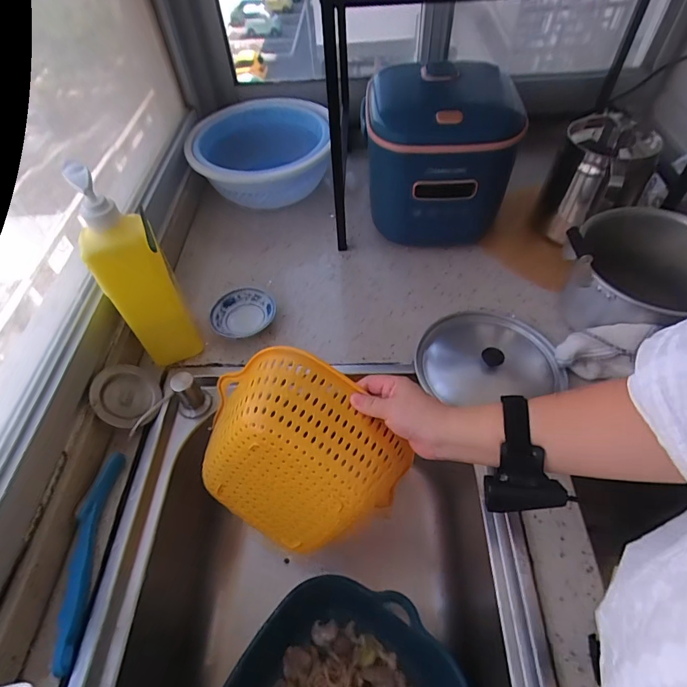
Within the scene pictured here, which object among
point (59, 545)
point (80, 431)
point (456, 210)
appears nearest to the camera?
point (59, 545)

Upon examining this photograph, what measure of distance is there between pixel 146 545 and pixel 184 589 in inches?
5.39

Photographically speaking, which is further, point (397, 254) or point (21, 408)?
point (397, 254)

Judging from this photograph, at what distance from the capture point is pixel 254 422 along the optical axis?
422 millimetres

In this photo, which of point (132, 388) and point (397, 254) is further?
point (397, 254)

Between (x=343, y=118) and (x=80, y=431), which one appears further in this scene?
(x=343, y=118)

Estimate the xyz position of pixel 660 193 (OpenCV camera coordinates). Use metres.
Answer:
(0.554, -0.263, 0.743)

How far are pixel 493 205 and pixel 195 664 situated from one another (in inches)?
30.10

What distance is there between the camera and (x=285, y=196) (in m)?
0.776

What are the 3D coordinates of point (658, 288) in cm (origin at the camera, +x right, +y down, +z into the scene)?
(46.9, -8.2, 63.1)

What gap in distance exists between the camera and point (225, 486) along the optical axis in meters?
0.471

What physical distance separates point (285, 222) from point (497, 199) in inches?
14.49

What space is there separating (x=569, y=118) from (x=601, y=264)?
18.77 inches

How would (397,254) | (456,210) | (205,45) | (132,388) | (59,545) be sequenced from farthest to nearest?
(205,45) > (397,254) > (456,210) > (132,388) > (59,545)

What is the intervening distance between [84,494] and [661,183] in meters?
0.987

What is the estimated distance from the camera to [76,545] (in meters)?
0.466

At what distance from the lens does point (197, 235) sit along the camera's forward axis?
0.739 meters

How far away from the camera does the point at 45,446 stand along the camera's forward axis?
465mm

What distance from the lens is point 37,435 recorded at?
0.460 m

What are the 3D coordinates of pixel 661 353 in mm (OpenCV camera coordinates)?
(229, 7, 306)

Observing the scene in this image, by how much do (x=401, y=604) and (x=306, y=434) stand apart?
0.281 m

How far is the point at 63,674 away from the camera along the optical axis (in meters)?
0.390

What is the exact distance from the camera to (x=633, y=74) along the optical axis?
905 mm
